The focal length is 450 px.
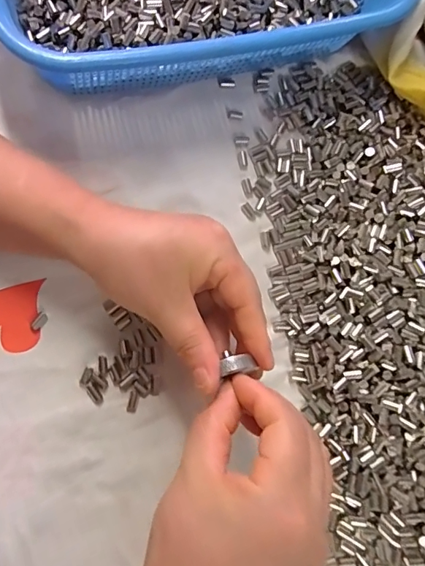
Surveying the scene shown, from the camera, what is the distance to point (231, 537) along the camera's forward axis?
0.201 meters

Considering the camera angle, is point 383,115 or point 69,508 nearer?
point 69,508

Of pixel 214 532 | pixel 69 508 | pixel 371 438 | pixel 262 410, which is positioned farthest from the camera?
pixel 371 438

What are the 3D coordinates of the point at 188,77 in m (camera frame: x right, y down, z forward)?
(-0.017, -0.147, 0.304)

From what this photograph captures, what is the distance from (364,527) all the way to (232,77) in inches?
12.26

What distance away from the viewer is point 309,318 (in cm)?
31.5

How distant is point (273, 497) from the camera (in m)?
0.202

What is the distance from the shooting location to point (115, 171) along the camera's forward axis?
29.8 centimetres

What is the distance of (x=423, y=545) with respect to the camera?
0.316 metres

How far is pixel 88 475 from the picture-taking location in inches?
11.15

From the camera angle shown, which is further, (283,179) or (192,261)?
(283,179)

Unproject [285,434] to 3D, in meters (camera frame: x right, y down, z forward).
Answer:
(0.031, 0.065, 0.215)

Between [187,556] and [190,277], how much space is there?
120 millimetres

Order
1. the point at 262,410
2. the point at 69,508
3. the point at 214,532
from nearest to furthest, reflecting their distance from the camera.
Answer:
the point at 214,532, the point at 262,410, the point at 69,508

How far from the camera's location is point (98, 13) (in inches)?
10.78

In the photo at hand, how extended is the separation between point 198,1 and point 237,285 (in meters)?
0.202

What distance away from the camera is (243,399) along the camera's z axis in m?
0.237

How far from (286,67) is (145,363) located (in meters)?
0.244

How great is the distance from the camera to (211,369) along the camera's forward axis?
0.241 meters

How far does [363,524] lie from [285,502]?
0.136m

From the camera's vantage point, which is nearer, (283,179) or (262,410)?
(262,410)

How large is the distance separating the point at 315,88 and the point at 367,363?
200mm

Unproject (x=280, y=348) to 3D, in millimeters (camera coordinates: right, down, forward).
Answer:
(44, 42, 318)
